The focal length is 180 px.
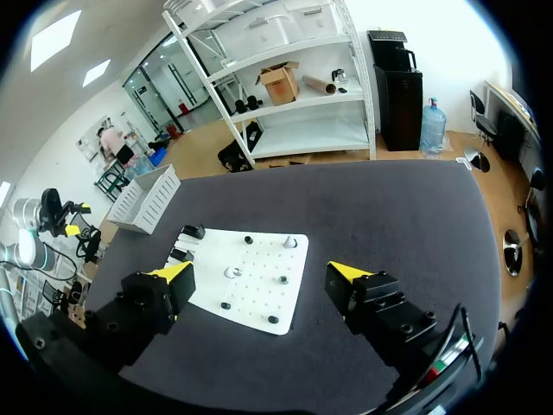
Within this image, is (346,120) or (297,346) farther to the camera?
(346,120)

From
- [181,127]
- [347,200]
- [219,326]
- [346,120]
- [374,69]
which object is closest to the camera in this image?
[219,326]

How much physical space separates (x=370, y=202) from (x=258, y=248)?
0.208 m

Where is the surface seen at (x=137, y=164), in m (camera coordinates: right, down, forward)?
(-1.964, -0.570, 2.271)

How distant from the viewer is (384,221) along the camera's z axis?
0.810 ft

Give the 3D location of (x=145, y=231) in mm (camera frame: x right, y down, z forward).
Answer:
(-356, 87, 453)

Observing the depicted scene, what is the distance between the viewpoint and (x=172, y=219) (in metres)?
0.472

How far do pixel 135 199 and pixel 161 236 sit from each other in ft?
1.305

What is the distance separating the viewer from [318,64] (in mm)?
1197

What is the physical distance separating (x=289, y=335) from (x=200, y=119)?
442.3cm

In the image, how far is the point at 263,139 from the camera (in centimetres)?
180.4

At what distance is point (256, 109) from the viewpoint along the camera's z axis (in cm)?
133.0

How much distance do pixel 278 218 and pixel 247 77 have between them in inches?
66.89

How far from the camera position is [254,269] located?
0.916 feet

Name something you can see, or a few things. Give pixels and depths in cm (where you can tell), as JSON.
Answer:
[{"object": "board", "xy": [267, 298], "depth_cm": 23.9}, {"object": "box", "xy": [145, 197]}]

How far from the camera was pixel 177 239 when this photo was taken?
1.341 feet

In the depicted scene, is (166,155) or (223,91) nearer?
(223,91)

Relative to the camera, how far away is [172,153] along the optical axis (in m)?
3.344
